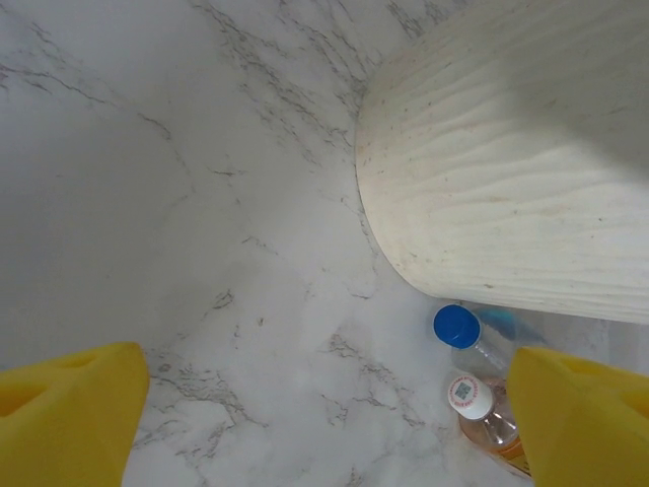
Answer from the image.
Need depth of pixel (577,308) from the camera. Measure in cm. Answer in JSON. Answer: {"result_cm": 22.7}
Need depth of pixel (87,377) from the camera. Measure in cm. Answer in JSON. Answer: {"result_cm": 7.5}
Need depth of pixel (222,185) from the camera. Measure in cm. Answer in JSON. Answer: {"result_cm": 22.2}
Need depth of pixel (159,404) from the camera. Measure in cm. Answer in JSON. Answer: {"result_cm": 19.3}
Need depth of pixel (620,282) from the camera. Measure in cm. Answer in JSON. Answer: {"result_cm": 18.5}
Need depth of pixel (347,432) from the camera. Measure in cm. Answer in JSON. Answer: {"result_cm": 26.7}
